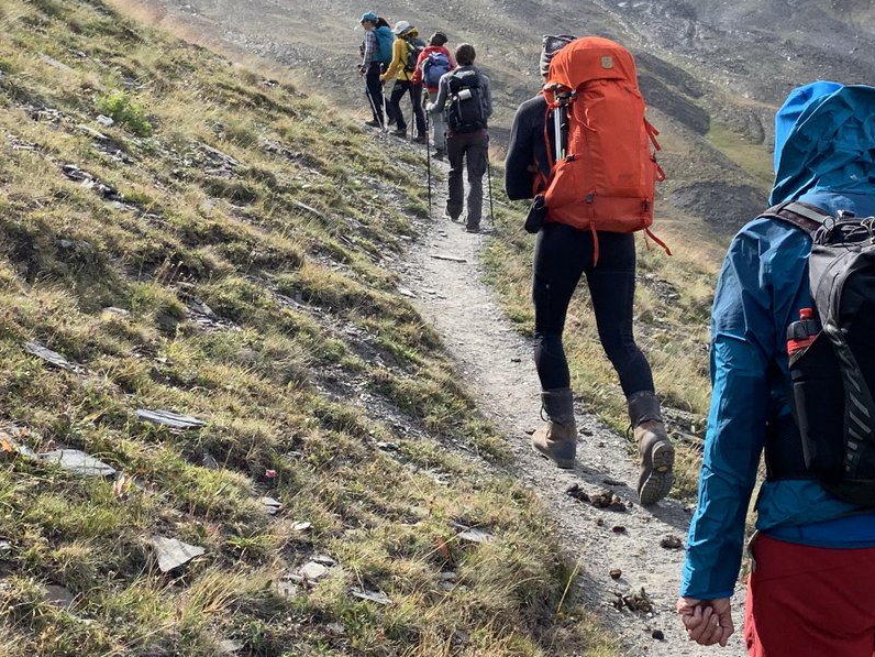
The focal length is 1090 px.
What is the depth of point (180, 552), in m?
4.867
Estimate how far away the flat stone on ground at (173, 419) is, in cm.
606.6
